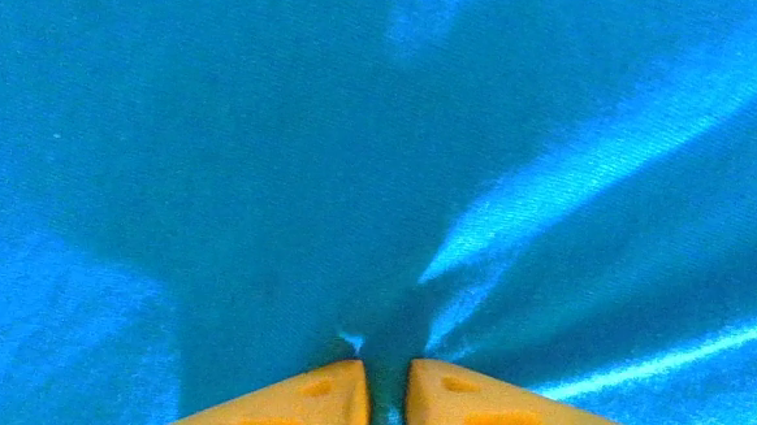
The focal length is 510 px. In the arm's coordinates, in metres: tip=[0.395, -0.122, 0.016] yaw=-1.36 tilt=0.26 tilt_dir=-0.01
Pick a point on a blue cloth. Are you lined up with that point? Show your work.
Blue cloth: pixel (350, 78)
Where the gripper would land: (385, 385)
Offset right in the image ≈ -0.005 m
Offset up in the image ≈ 0.054 m
Image right, in the arm's axes = (cos(yaw), sin(yaw)) = (cos(-1.36), sin(-1.36)) = (0.209, -0.978)
Image up, in the arm's axes = (-sin(yaw), cos(yaw)) = (0.978, 0.209)
Move = offset right × image right + offset up × image up = -0.005 × (0.209, -0.978) + 0.054 × (0.978, 0.209) = (0.052, 0.016) m
Target = tip + move = (0.395, -0.122) + (0.052, 0.016) = (0.447, -0.106) m
Length of the move = √(0.052² + 0.016²) = 0.054 m
Lined up (within 0.02 m)? 0.054 ≥ 0.02, so no
